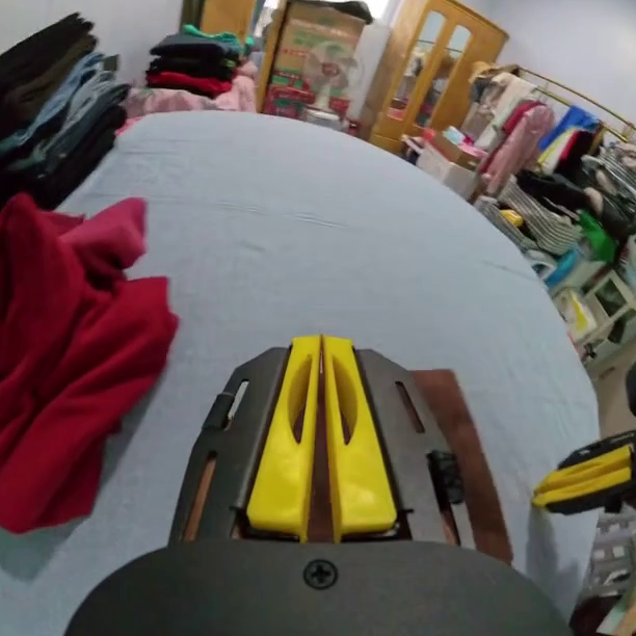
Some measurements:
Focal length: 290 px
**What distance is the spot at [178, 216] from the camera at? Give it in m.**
0.528 m

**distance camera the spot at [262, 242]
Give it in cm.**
53.3 cm

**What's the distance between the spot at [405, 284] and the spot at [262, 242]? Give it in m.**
0.288 m

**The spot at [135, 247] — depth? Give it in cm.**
31.8 cm

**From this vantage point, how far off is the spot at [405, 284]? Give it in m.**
0.565 m

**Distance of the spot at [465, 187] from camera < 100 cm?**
No

